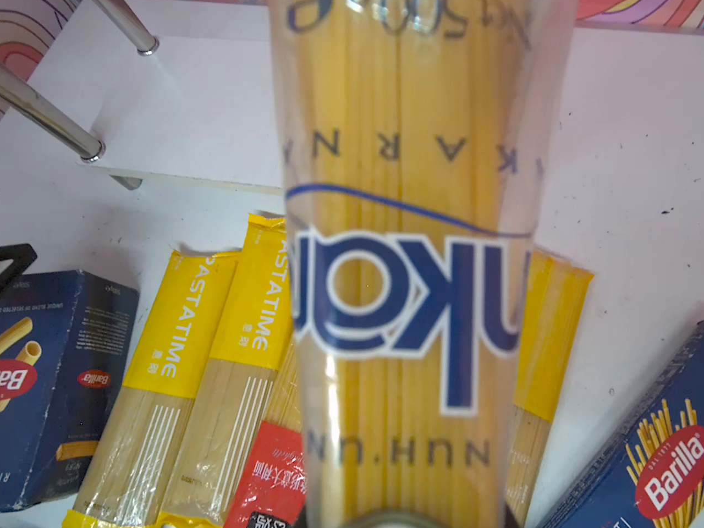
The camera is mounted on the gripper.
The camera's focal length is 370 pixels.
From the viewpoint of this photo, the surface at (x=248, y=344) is 40.2 cm away.
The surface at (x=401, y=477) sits 5.4 cm from the camera.
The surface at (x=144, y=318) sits 47.0 cm from the camera.
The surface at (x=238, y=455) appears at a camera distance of 36.9 cm.
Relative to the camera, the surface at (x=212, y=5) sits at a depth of 65.0 cm.
